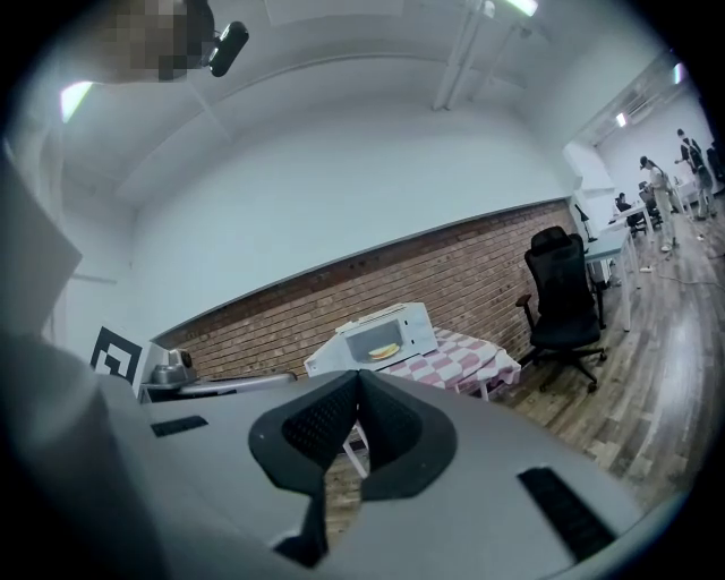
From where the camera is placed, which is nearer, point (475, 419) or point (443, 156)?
point (475, 419)

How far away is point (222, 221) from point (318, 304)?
3.358 ft

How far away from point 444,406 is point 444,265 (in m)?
1.34

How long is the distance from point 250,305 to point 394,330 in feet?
3.54

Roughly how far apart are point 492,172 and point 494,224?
20.19 inches

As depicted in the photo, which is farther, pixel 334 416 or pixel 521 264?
pixel 521 264

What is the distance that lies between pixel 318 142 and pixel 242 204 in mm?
800

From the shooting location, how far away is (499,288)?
1238 mm

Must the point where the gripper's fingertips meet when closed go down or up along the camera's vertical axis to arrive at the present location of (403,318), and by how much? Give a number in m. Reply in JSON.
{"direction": "down", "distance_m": 0.101}

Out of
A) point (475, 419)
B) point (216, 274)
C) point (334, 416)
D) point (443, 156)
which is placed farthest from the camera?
point (443, 156)

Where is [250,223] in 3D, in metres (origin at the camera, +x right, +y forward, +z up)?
(-0.812, 1.086, 0.469)

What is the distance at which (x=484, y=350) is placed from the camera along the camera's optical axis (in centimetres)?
59.3

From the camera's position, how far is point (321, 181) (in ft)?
3.68

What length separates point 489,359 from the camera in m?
0.57

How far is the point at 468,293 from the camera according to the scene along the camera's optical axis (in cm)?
122.4

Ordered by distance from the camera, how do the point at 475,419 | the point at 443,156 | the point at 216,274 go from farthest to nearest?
the point at 443,156
the point at 216,274
the point at 475,419

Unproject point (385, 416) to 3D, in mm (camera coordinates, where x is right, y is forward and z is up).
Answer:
(13, 78, -68)

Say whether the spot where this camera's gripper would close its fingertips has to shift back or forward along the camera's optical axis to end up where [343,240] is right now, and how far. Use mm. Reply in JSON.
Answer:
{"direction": "forward", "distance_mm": 988}

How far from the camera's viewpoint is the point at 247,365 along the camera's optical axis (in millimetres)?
1143

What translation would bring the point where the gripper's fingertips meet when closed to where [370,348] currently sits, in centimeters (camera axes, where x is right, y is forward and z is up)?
(6.5, 95.5, -33.5)

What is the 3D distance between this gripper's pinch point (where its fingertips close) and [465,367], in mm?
670

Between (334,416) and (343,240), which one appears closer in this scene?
(334,416)

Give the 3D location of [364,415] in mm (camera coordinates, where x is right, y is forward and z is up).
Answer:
(1, 96, -82)

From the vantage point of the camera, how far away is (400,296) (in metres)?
1.21

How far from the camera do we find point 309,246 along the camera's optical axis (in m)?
1.08

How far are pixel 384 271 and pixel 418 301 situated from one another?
0.33 m

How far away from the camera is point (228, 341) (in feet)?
3.79
